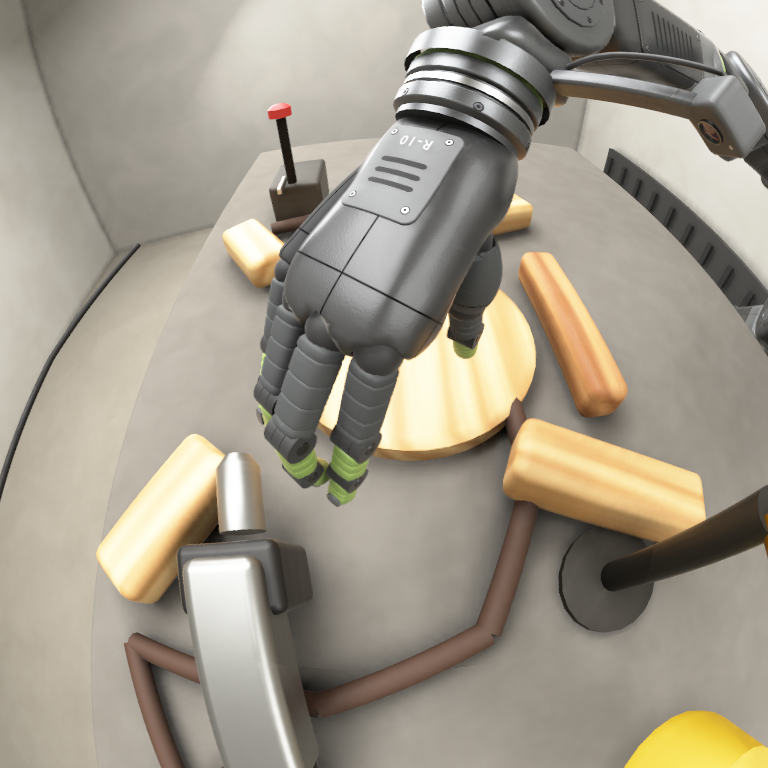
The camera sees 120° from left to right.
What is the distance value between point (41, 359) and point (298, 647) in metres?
2.321

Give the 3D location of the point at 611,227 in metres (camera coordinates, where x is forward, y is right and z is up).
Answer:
(0.586, 0.455, 0.313)

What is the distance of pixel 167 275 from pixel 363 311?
2287 mm

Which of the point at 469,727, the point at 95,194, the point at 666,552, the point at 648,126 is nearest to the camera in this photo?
the point at 666,552

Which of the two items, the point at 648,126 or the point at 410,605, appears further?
the point at 648,126

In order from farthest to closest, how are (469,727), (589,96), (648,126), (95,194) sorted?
(95,194) > (648,126) > (469,727) > (589,96)

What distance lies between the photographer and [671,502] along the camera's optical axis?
228mm

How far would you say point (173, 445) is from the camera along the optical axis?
34.6 cm

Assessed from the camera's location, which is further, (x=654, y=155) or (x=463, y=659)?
(x=654, y=155)

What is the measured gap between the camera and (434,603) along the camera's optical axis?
0.834 feet

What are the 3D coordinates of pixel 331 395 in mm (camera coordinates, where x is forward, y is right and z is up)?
(343, -50, -11)

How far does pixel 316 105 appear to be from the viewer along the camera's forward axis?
161.4 cm

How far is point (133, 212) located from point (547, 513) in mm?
2852

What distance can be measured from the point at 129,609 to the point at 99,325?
209.4 centimetres

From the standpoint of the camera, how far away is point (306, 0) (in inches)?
42.74

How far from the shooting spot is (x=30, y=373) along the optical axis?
4.511 feet

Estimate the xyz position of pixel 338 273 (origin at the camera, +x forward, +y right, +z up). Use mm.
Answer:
(116, -15, 37)

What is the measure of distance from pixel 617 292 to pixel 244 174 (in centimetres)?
222.6

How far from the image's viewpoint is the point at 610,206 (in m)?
0.646

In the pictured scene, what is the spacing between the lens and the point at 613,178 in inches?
59.38

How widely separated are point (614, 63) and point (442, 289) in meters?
0.177

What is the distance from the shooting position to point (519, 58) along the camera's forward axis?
3.39 inches

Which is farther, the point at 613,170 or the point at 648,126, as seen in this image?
the point at 613,170
